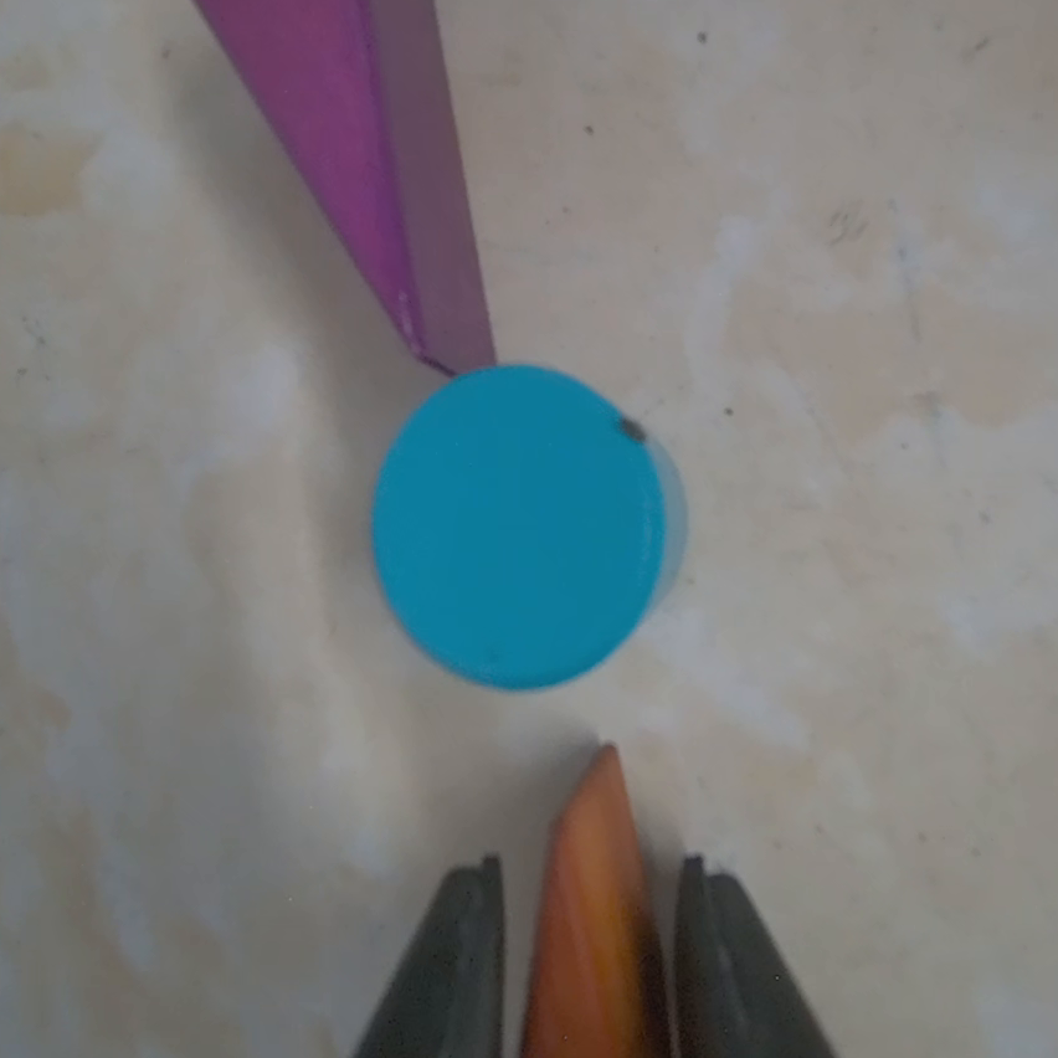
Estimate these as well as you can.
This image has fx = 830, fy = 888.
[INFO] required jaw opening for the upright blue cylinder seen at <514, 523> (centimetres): 2.9
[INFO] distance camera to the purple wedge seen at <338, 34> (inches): 3.4
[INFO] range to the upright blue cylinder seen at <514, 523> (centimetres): 7.8
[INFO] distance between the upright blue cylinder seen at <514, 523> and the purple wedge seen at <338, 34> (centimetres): 5.1
